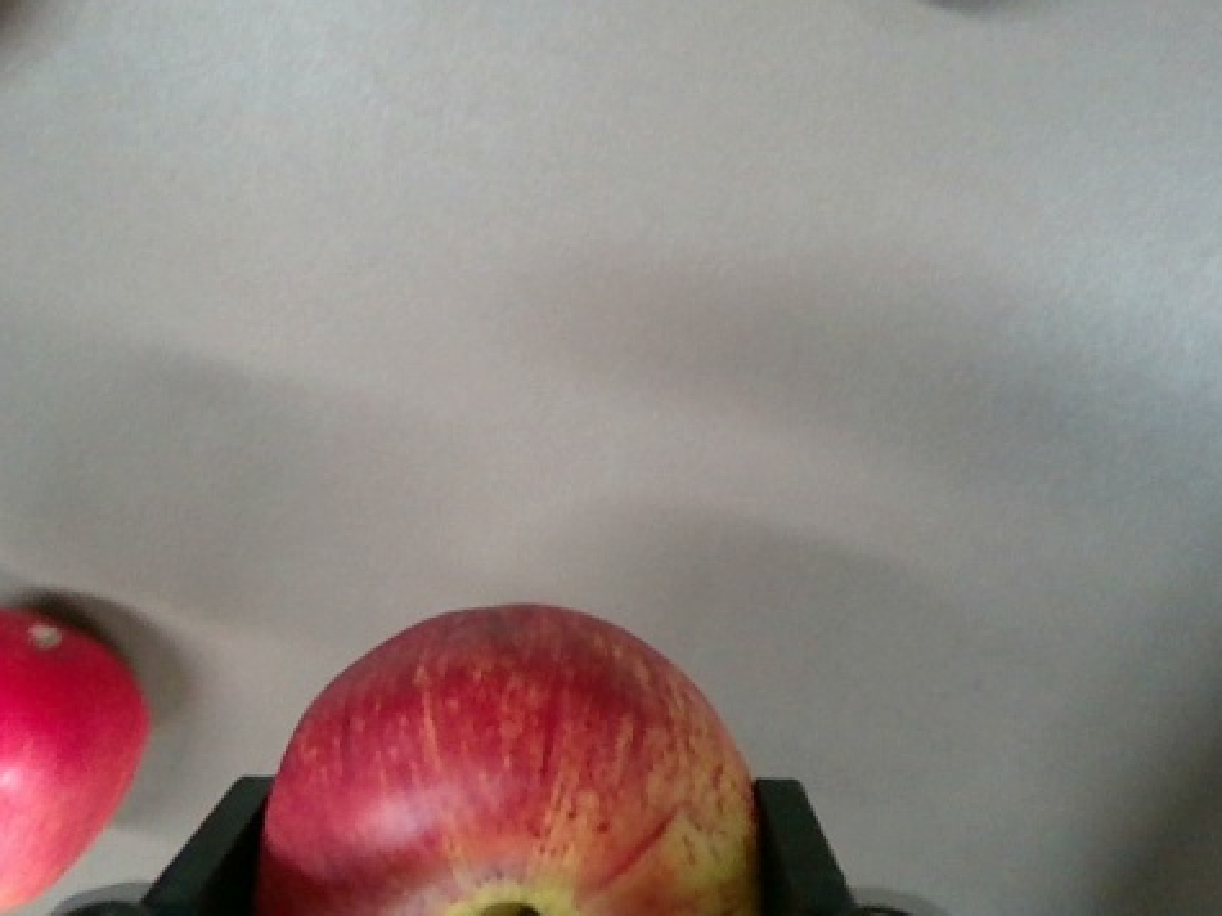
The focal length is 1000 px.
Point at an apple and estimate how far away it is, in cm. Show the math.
Position in the image: (510, 868)
Edges: (263, 842), (755, 842)
Apparent size = 755 - 263 = 492 px
Physical size ≈ 6.5 cm
Distance from the camera = focal length · physical size / apparent size = 1000 · 6.5 / 492 = 13.2 cm
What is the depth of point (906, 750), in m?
0.297
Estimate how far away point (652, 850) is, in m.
0.123
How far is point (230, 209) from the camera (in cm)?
26.0
